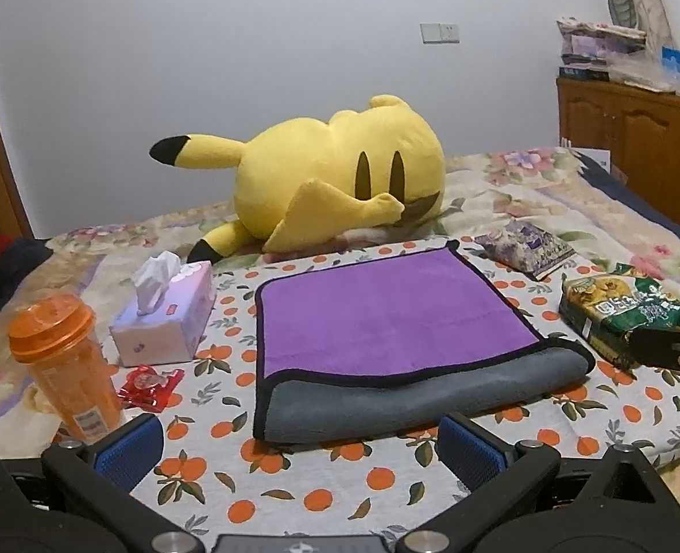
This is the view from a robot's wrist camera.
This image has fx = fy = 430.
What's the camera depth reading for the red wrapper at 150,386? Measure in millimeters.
383

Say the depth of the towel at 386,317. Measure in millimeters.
475

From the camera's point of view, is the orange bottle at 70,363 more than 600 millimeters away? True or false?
false

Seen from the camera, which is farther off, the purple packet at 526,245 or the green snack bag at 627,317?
purple packet

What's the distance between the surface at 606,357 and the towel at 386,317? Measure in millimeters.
247

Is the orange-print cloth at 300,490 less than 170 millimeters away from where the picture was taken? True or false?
false

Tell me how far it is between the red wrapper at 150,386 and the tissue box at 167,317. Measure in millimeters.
77

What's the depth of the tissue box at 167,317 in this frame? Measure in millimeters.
422

